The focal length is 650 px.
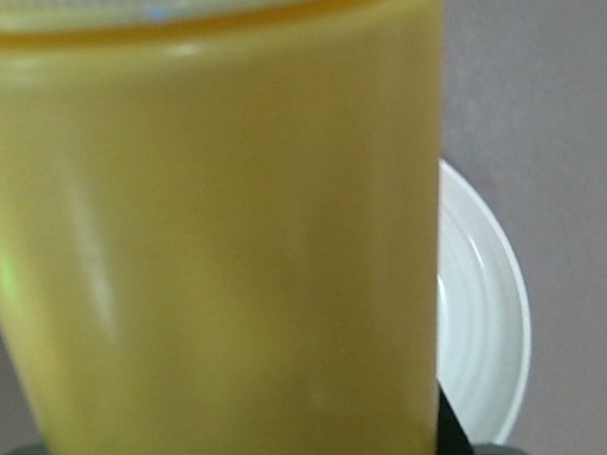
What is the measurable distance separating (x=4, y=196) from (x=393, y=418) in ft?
0.200

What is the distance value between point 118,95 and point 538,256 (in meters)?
0.261

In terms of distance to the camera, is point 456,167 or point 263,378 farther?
point 456,167

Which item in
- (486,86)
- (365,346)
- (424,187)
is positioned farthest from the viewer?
(486,86)

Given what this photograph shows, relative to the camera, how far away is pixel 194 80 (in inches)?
2.41

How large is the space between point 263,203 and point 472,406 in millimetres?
254

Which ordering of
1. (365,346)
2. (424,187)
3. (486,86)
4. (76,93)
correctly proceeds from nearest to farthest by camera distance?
(76,93), (365,346), (424,187), (486,86)

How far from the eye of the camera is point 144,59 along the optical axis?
60mm

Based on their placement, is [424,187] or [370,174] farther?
[424,187]

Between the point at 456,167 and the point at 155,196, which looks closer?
the point at 155,196

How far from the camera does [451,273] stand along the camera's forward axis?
0.937 ft

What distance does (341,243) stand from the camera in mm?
76

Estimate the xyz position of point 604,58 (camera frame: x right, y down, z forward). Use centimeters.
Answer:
(12.8, -7.2, 26.6)

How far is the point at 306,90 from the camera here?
0.214 ft

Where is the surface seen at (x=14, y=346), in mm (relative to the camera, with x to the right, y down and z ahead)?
(-39, 16, 91)

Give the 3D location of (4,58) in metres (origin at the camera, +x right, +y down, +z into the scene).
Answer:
(-0.029, -0.016, 0.062)

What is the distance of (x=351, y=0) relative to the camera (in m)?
0.068

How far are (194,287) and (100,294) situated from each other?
10 mm

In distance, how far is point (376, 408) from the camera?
92mm

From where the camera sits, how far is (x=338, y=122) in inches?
2.72

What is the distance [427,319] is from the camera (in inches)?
8.23

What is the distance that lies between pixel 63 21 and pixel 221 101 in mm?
17

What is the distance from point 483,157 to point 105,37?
240mm
